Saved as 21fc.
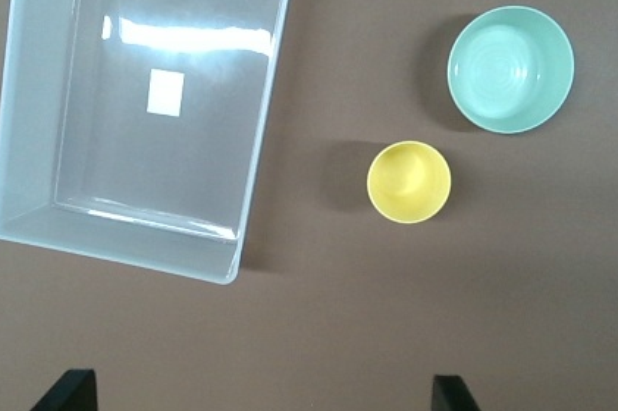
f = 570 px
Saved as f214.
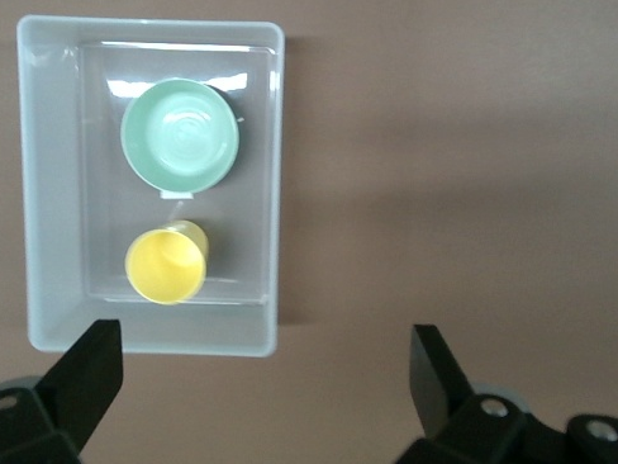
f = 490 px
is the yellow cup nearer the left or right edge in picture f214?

left

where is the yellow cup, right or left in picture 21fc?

right

